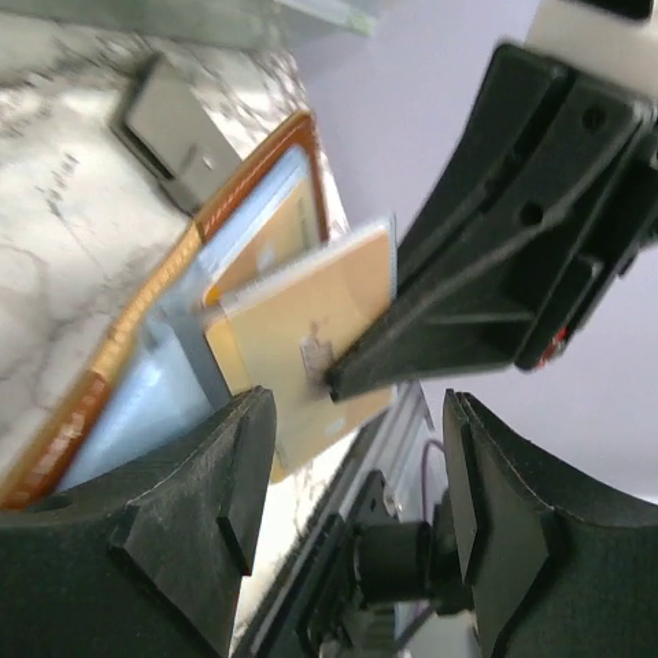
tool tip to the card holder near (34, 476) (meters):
0.079
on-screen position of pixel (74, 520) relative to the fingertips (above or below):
below
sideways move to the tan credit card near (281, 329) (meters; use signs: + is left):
+0.019
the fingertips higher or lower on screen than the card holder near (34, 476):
higher
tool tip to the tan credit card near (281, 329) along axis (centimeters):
0.9
